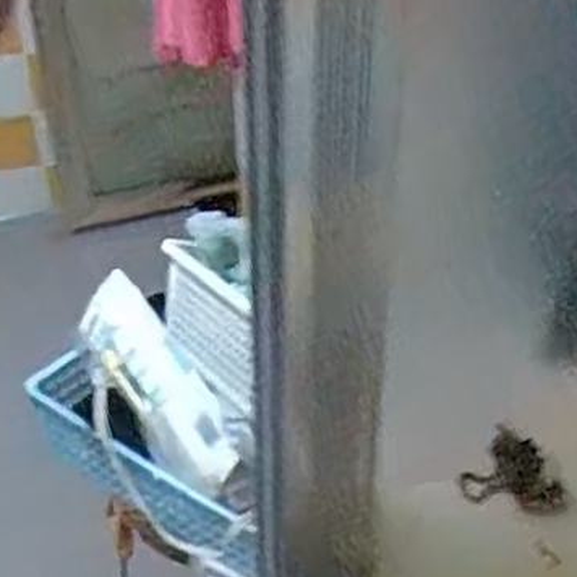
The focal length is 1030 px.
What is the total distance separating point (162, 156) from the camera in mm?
2180

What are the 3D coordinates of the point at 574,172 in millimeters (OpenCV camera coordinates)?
(109, -44, 388)

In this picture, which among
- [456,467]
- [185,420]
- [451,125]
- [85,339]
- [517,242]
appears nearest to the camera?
[451,125]

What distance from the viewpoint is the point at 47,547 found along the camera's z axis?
5.504ft

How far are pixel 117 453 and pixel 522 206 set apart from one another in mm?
624

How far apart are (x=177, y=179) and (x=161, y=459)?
1421 millimetres

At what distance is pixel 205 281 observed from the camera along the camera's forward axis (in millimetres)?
890

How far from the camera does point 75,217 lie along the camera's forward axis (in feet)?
7.765

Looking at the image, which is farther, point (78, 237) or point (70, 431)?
point (78, 237)

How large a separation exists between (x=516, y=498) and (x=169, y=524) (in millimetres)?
528

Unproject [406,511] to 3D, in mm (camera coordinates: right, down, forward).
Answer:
(51, 97, 447)

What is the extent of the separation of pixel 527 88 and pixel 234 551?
600 millimetres

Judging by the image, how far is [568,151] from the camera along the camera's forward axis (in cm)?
38.0

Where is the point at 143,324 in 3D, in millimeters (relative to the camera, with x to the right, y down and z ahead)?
(-134, 34, 951)

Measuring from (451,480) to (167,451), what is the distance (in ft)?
1.584

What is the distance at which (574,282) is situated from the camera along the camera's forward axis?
0.428 metres

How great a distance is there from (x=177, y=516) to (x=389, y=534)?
0.482m

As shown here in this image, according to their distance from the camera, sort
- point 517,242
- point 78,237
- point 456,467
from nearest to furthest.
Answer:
point 517,242 → point 456,467 → point 78,237

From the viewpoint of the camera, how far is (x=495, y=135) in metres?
0.355

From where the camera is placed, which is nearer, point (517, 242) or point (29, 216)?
point (517, 242)

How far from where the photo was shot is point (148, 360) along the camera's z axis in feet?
3.097

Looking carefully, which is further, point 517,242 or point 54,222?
point 54,222

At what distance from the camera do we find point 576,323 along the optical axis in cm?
44.0
